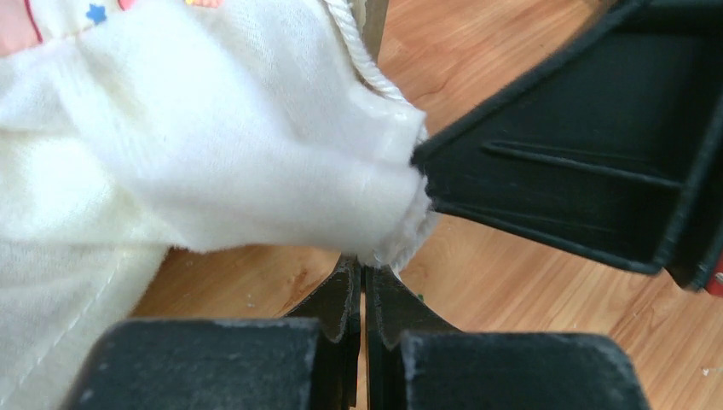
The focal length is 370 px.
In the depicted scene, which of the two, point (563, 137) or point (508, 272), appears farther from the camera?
point (508, 272)

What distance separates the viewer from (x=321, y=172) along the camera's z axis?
8.9 cm

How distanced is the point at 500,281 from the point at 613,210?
0.117 metres

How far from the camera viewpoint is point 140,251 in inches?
3.24

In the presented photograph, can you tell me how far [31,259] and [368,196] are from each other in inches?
2.85

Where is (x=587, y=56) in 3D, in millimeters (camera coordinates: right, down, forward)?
(55, -38, 91)

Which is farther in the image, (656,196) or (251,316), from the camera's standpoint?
(251,316)

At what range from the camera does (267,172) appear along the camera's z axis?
0.080 metres

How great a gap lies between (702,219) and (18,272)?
0.144 metres

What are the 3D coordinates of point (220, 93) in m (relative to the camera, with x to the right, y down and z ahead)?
(-0.031, -0.024, 0.076)

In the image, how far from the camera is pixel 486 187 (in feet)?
0.373

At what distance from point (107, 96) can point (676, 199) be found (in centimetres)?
12.7

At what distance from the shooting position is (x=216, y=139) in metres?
0.074

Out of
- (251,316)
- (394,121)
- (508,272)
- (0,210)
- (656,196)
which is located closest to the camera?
(0,210)

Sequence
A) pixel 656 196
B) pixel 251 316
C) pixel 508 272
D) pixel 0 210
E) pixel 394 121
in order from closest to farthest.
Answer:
pixel 0 210 → pixel 656 196 → pixel 394 121 → pixel 251 316 → pixel 508 272

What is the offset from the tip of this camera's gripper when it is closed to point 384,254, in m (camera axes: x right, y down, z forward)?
(0.007, -0.003, -0.035)

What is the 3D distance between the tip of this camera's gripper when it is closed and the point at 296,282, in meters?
0.066

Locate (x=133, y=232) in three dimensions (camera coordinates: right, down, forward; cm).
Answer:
(-5.0, 0.5, 7.9)

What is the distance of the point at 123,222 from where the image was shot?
76 mm

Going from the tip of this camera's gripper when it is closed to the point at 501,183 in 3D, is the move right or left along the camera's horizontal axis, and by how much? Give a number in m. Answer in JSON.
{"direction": "right", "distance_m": 0.042}

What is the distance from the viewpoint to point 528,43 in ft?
0.920

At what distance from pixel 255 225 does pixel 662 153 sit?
10.3cm

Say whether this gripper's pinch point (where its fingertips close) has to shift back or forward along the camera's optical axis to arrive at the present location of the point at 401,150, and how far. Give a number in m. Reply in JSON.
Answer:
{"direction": "back", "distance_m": 0.034}

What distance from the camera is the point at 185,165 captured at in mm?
72

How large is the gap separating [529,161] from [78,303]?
0.115 meters

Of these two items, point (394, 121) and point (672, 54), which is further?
point (394, 121)

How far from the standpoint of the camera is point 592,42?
90 mm
